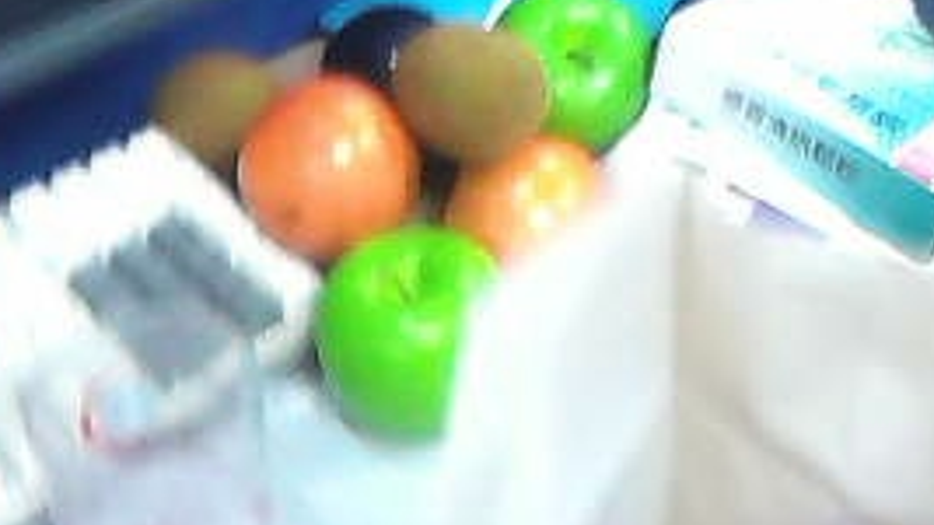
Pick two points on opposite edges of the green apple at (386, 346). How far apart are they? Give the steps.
Real size: about 8.2 cm
Edge pixels: (361, 426), (426, 226)
Apparent size = sqrt((426 - 361)^2 + (426 - 226)^2) = 210 px
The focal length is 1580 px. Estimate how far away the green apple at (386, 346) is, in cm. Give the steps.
Distance from the camera = focal length * real size / apparent size = 1580 * 8.2 / 210 = 61.7 cm
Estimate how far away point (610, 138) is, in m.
0.72
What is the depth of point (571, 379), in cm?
32.9
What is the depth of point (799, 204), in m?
0.66
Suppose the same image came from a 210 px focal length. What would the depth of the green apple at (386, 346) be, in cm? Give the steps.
Distance from the camera = focal length * real size / apparent size = 210 * 8.2 / 210 = 8.2 cm
